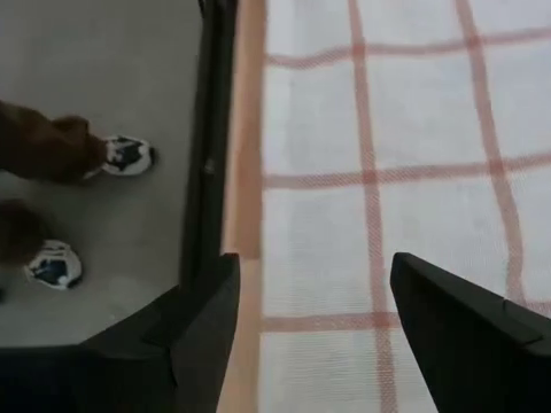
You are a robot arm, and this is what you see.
Question: If the end effector wanted to touch the cloth at 458,143, how should it shift along each of its own axes?
Answer: The fingertips need to go 2.8 inches to the right, 0.9 inches up and 3.3 inches forward.

